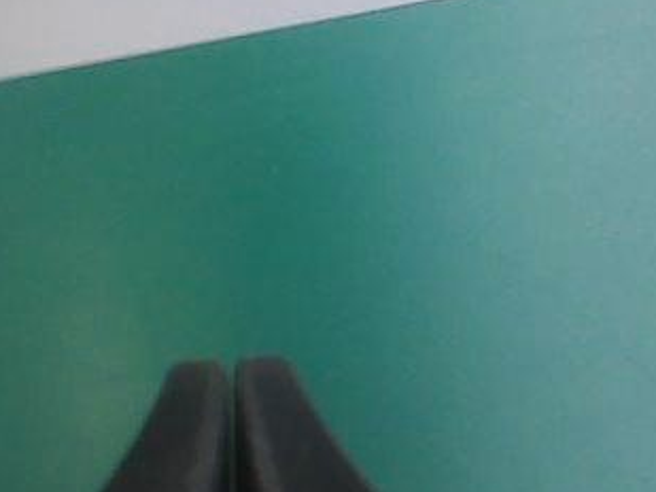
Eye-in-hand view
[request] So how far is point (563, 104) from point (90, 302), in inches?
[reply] ~9.8 in
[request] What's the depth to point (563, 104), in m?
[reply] ~0.518 m
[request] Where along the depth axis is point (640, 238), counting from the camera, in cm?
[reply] ~47.2 cm
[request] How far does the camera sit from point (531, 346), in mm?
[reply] ~455 mm
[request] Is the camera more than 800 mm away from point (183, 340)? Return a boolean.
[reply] false
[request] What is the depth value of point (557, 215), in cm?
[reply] ~48.6 cm
